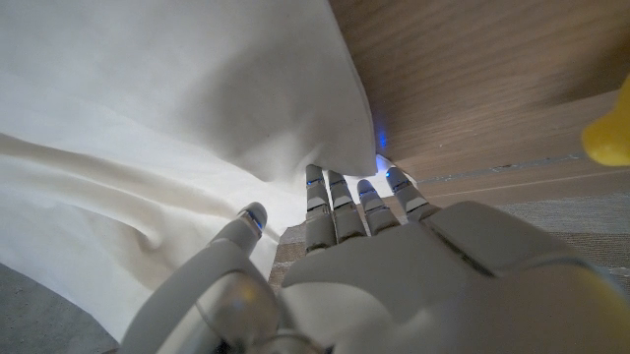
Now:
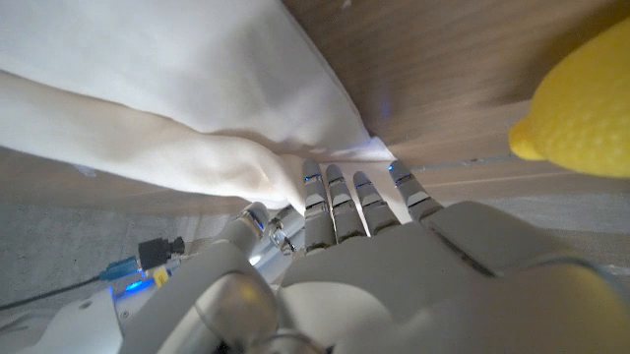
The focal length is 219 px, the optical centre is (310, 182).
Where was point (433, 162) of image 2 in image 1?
[461, 171]
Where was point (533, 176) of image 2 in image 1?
[564, 179]
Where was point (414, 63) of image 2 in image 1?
[469, 63]
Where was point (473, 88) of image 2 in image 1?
[528, 87]
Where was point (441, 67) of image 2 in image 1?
[498, 66]
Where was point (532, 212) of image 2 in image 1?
[559, 217]
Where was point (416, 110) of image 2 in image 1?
[458, 116]
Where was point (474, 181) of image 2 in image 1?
[500, 187]
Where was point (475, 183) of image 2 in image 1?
[501, 189]
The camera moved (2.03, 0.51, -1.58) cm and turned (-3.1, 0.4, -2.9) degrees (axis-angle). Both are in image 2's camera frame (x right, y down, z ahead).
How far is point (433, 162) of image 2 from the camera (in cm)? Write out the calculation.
Same point in image 1: (461, 171)
Lens distortion: small
Without the rotation = (461, 171) rotated by (3.1, -0.4, 2.9) degrees = (460, 167)
Shift in x = 460 - 433 = 27 px
Pixels from centre = 460 - 310 = 150 px
Depth = (focal length * move right - pixels from centre * move ahead) / shift = (219 * 2.03 - 150 * (-1.58)) / 27 = (444.57 - (-237)) / 27 = 681.57 / 27 = 25.2 cm
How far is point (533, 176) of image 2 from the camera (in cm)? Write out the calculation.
Same point in image 1: (564, 179)
Lens distortion: small
Without the rotation = (564, 179) rotated by (3.1, -0.4, 2.9) degrees = (561, 180)
Shift in x = 561 - 533 = 28 px
Pixels from centre = 561 - 310 = 251 px
Depth = (focal length * move right - pixels from centre * move ahead) / shift = (219 * 2.03 - 251 * (-1.58)) / 28 = (444.57 - (-396.58)) / 28 = 841.15 / 28 = 30.0 cm
